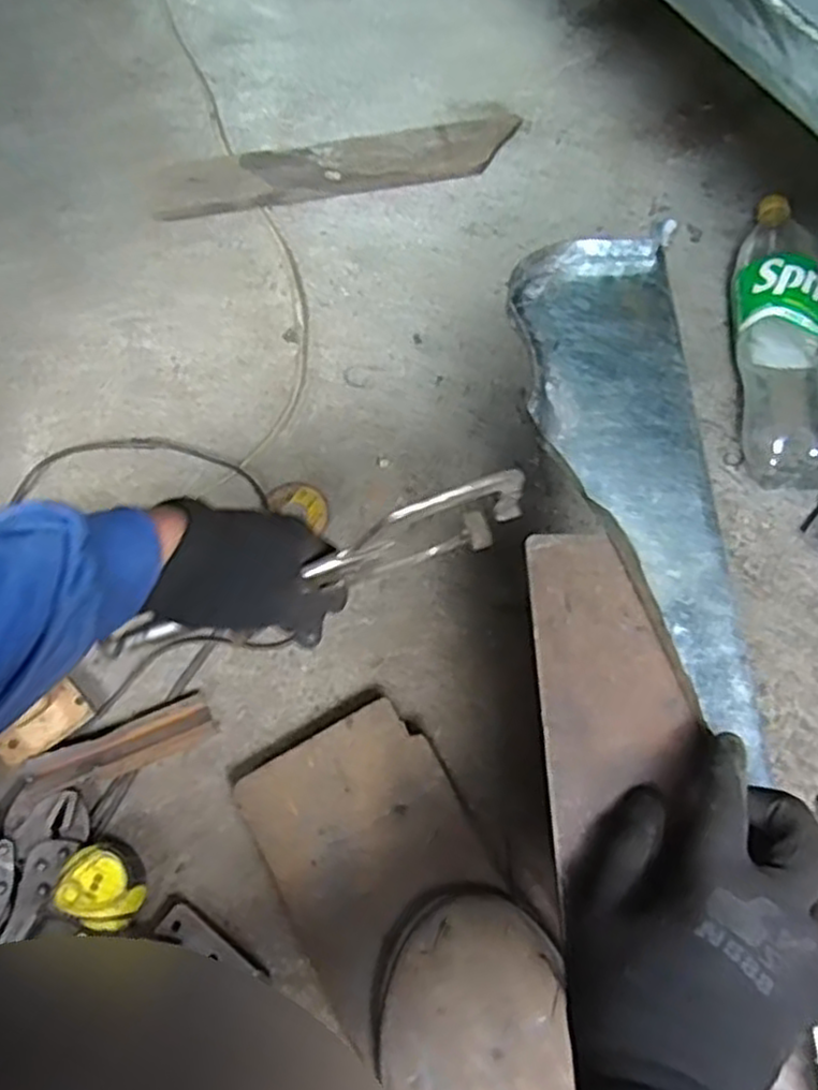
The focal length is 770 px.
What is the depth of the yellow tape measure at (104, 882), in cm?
62.6
